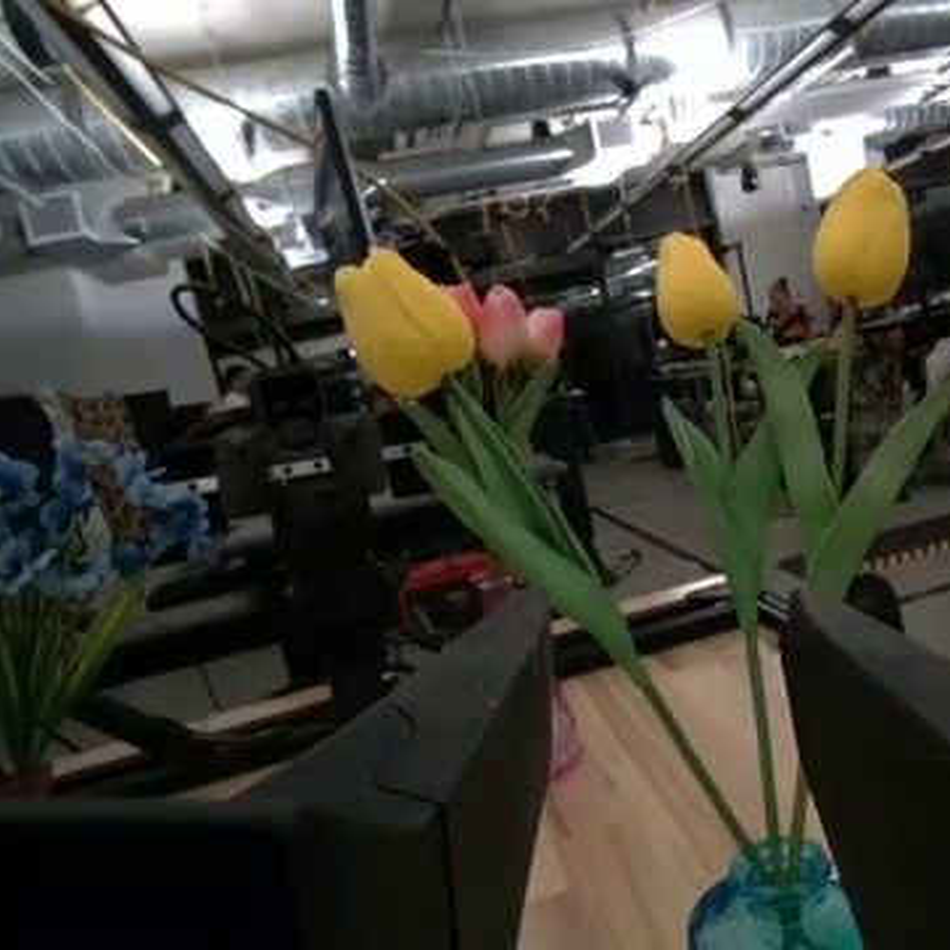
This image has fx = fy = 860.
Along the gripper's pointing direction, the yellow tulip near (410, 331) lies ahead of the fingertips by 0.16 m.
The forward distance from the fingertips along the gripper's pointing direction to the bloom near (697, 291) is 0.25 m.
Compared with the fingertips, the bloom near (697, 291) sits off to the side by 0.03 m to the right.
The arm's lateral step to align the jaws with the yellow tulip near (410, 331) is 0.07 m to the left.
